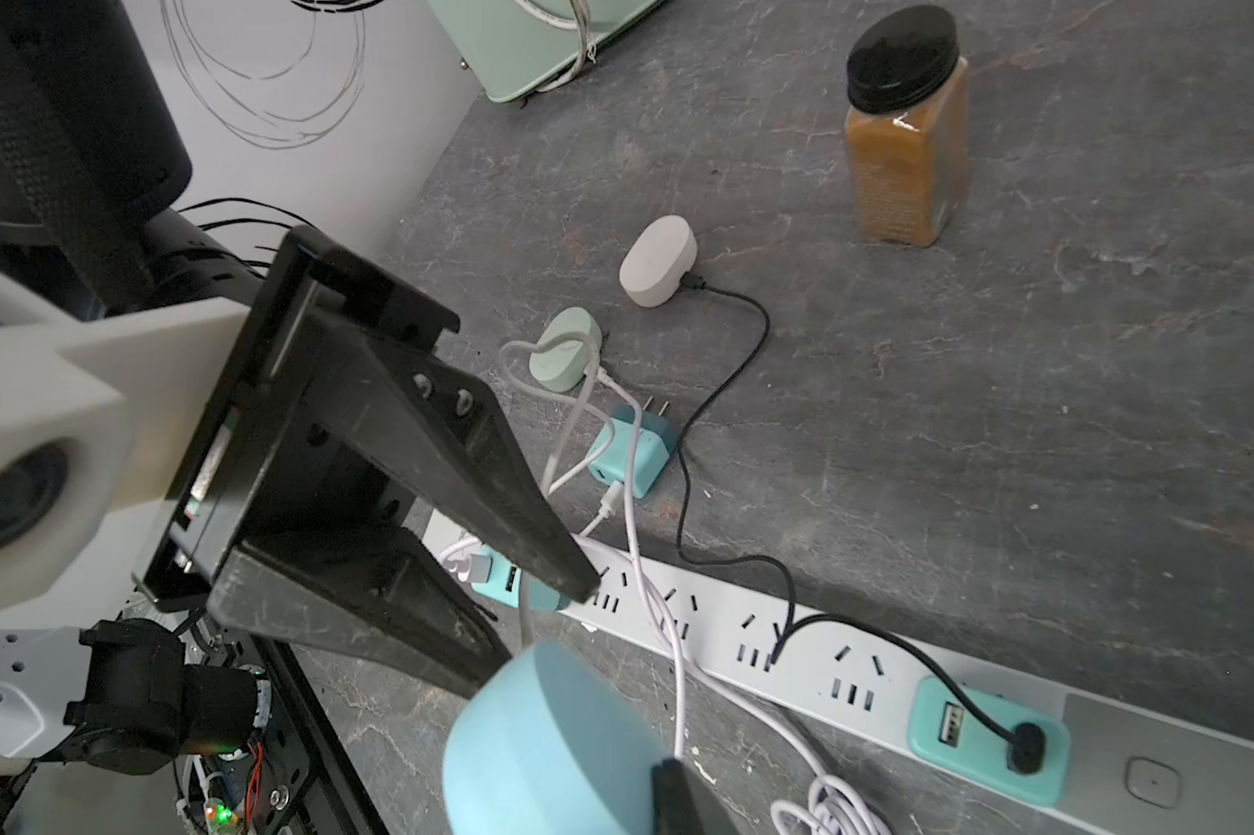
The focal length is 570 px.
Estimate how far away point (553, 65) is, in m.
0.64
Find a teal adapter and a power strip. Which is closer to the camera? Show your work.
Teal adapter: at (952, 742), depth ~ 23.4 cm
Power strip: at (1179, 788), depth ~ 20.0 cm
Compare the depths: 20.0 < 23.4
Answer: power strip
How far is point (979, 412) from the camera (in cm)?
30.8
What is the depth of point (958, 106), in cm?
28.8
